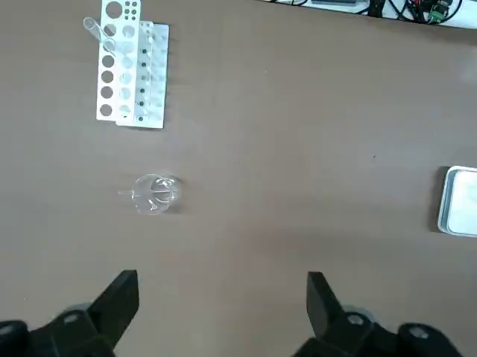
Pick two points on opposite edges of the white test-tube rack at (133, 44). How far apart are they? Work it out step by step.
True size ≈ 14.1 cm
Edges: (98, 64), (166, 64)
Apparent size = 166 − 98 = 68 px
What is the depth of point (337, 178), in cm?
63.8
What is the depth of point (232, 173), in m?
0.64
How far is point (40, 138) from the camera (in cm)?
62.6
